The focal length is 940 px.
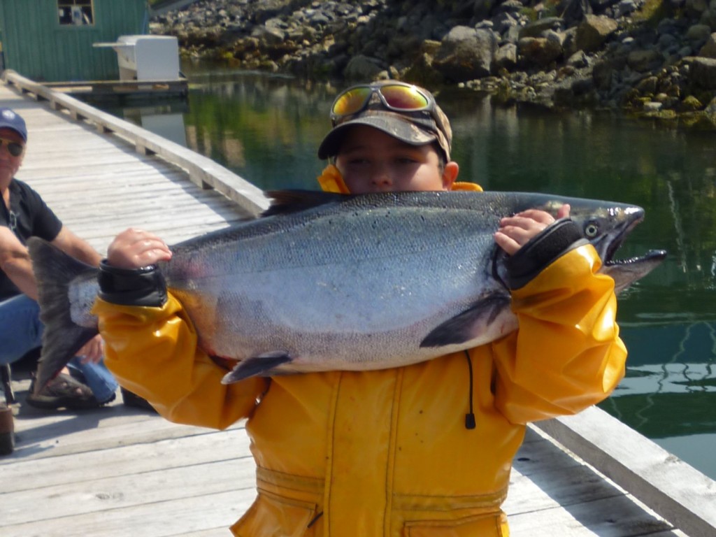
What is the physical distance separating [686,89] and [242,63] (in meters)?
23.7

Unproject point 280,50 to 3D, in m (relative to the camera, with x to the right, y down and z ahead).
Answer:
(-3.26, -9.10, 39.19)

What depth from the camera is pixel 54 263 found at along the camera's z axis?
7.73ft

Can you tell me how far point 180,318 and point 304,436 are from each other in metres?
0.39

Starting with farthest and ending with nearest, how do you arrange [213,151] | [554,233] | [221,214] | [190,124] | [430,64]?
1. [430,64]
2. [190,124]
3. [213,151]
4. [221,214]
5. [554,233]

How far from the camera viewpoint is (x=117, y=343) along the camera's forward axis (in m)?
2.11

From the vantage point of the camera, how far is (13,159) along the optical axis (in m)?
4.69

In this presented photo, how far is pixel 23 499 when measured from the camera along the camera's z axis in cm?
348

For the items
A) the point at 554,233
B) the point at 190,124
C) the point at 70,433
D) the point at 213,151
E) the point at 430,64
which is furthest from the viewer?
the point at 430,64

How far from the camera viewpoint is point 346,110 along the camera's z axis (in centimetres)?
242

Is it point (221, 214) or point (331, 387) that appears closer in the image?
point (331, 387)

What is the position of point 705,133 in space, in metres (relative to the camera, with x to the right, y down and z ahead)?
(6.33, -2.45, 17.08)

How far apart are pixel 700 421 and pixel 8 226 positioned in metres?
4.63

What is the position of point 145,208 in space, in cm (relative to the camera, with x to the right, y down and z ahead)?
(-186, -53, 823)

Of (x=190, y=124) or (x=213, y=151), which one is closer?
(x=213, y=151)

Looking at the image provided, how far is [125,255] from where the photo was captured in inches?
82.7

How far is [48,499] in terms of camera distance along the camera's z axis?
137 inches

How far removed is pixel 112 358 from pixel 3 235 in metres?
2.56

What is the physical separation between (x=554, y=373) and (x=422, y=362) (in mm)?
321

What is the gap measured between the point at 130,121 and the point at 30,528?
62.1 feet

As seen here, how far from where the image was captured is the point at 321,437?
6.93ft

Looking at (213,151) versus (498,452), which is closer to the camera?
(498,452)

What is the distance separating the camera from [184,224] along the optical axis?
7469mm
